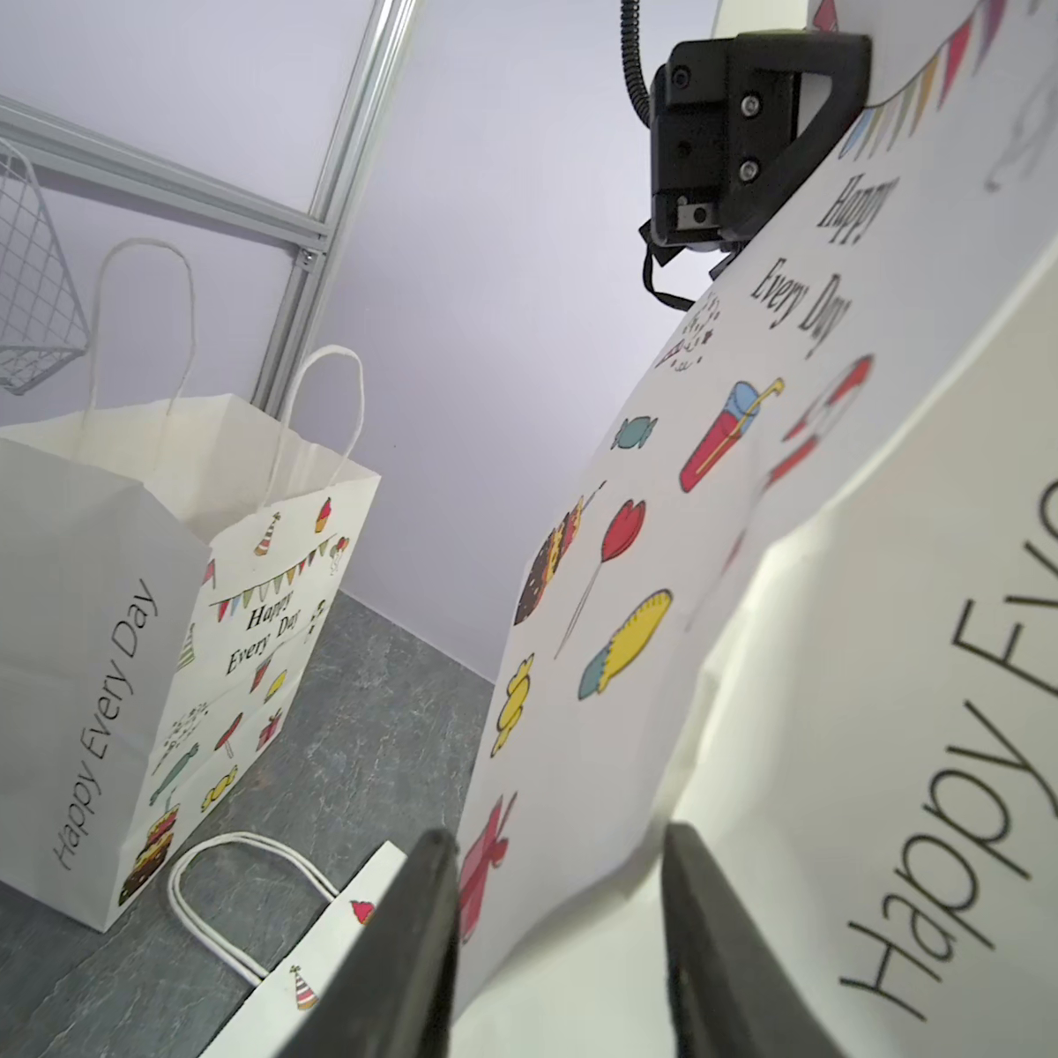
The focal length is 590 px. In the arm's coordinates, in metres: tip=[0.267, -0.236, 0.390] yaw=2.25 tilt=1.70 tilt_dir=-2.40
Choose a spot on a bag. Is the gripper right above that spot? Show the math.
Bag: pixel (160, 534)
Going straight down, the gripper lands at: (499, 944)
Offset right in the image ~ -0.177 m
Offset up in the image ~ 0.228 m
Image right, in the arm's axes = (cos(yaw), sin(yaw)) = (cos(2.25), sin(2.25)) = (-0.628, 0.778)
Image up, in the arm's axes = (-sin(yaw), cos(yaw)) = (-0.778, -0.628)
Move = offset right * image right + offset up * image up = -0.177 * (-0.628, 0.778) + 0.228 * (-0.778, -0.628) = (-0.066, -0.281) m
Target = tip + move = (0.267, -0.236) + (-0.066, -0.281) = (0.201, -0.517) m
Distance to move = sqrt((-0.066)**2 + (-0.281)**2) = 0.289 m
Lined up (within 0.02 m)? 0.289 >= 0.02, so no
